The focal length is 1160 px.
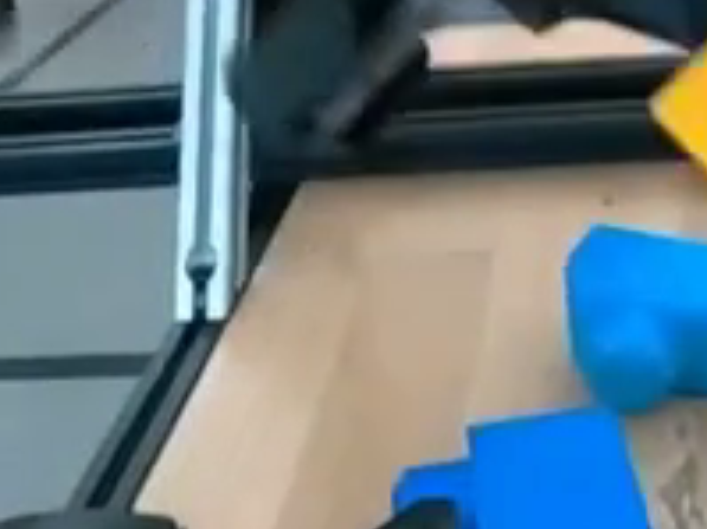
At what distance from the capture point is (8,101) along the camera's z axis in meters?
0.571

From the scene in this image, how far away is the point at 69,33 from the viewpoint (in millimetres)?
3388

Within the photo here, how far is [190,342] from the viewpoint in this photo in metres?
0.405

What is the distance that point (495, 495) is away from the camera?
0.259 meters

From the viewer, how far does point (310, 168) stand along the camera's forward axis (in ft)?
1.630

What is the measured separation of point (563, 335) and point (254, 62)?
170 millimetres

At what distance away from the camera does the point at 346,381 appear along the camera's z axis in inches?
14.39

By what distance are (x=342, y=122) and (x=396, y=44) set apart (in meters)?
0.021

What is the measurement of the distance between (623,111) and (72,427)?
4.953 feet

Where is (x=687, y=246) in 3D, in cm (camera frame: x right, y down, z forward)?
(10.2, -0.6, 33.9)

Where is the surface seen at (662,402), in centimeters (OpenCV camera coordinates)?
(9.1, 4.1, 32.7)

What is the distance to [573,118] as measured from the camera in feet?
1.549

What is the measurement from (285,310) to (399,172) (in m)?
0.106

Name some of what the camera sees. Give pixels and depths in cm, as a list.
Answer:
- blue brick (673, 314): 31.6 cm

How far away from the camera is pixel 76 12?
11.665 feet
